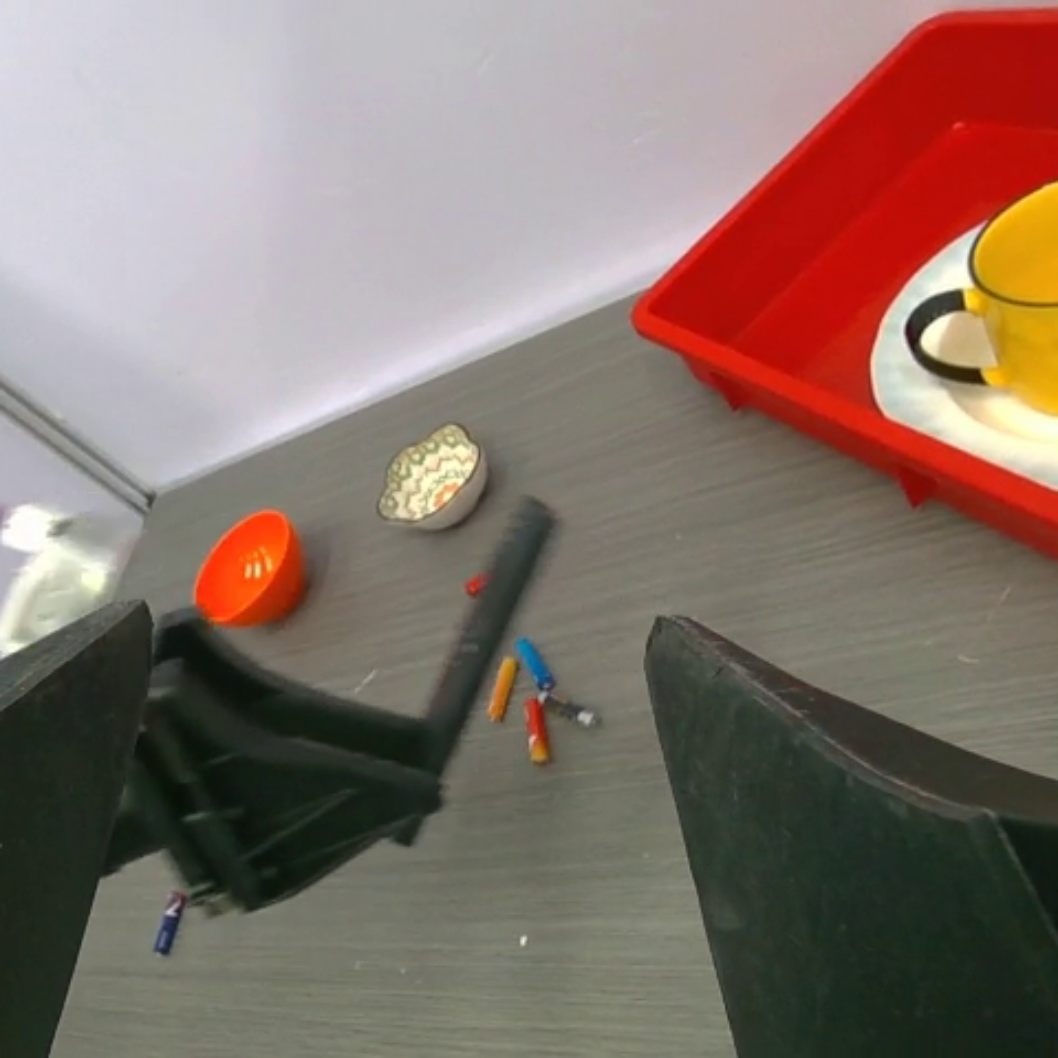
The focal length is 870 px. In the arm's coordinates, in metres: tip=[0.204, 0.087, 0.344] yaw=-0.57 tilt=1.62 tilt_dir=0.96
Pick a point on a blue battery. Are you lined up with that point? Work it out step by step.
Blue battery: pixel (527, 651)
Spot straight below the gripper: (909, 1037)
Gap right in the picture ≈ -0.144 m
Gap up in the picture ≈ 0.240 m
Picture right, in the arm's axes = (cos(yaw), sin(yaw)) = (cos(-0.57), sin(-0.57)) = (0.842, -0.540)
Picture up, in the arm's axes = (-sin(yaw), cos(yaw)) = (0.540, 0.842)
Move = gap right × picture right + gap up × picture up = -0.144 × (0.842, -0.540) + 0.240 × (0.540, 0.842) = (0.008, 0.280) m
Target = tip + move = (0.204, 0.087) + (0.008, 0.280) = (0.212, 0.367) m
Length of the move = √(0.008² + 0.280²) = 0.280 m
Lined up (within 0.02 m)? 0.280 ≥ 0.02, so no
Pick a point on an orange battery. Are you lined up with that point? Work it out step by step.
Orange battery: pixel (536, 728)
Spot straight below the gripper: (909, 1037)
Gap right in the picture ≈ -0.144 m
Gap up in the picture ≈ 0.184 m
Picture right, in the arm's axes = (cos(yaw), sin(yaw)) = (cos(-0.57), sin(-0.57)) = (0.842, -0.540)
Picture up, in the arm's axes = (-sin(yaw), cos(yaw)) = (0.540, 0.842)
Move = gap right × picture right + gap up × picture up = -0.144 × (0.842, -0.540) + 0.184 × (0.540, 0.842) = (-0.022, 0.233) m
Target = tip + move = (0.204, 0.087) + (-0.022, 0.233) = (0.182, 0.320) m
Length of the move = √((-0.022)² + 0.233²) = 0.234 m
Lined up (within 0.02 m)? 0.234 ≥ 0.02, so no
